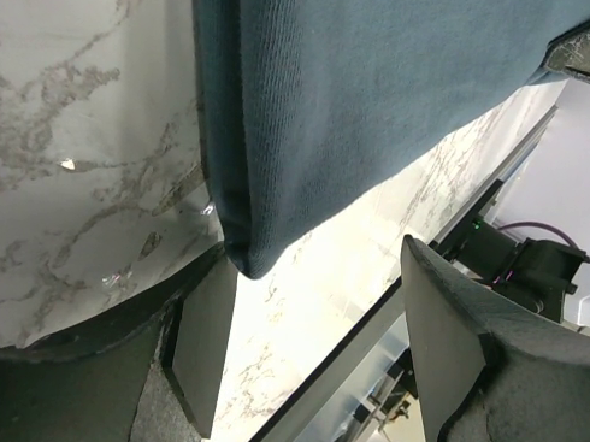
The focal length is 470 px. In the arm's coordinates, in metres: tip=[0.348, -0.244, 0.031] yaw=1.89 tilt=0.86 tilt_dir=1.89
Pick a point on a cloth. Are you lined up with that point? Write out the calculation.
Cloth: at (366, 24)
Spot straight below the gripper: (262, 208)
Gap right in the image ≈ 0.028 m
Gap up in the image ≈ 0.062 m
Image right, in the arm's axes = (cos(yaw), sin(yaw)) = (cos(1.89), sin(1.89)) = (-0.314, 0.949)
Image up, in the arm's axes = (-sin(yaw), cos(yaw)) = (-0.949, -0.314)
Move = gap right * image right + gap up * image up = 0.028 * (-0.314, 0.949) + 0.062 * (-0.949, -0.314) = (-0.068, 0.007) m
Target = tip + move = (0.348, -0.244) + (-0.068, 0.007) = (0.280, -0.237) m
Length of the move = sqrt((-0.068)^2 + 0.007^2) = 0.068 m
Lined up (within 0.02 m)? 0.068 >= 0.02, so no
